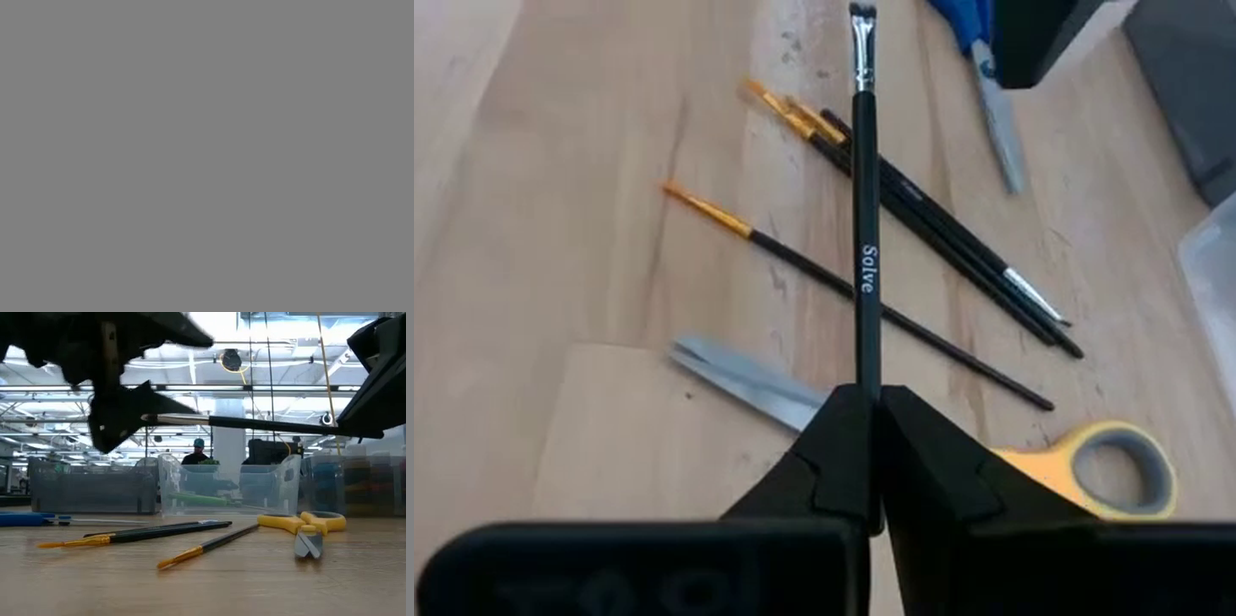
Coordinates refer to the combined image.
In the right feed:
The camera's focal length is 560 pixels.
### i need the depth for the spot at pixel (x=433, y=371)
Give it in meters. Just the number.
0.15

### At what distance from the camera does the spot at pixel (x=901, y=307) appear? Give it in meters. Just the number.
0.21

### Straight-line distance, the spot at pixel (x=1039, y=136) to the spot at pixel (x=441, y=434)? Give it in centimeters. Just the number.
29

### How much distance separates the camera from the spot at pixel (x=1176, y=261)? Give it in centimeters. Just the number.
28

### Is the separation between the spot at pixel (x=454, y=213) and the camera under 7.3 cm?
No

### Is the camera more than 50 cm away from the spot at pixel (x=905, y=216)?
No

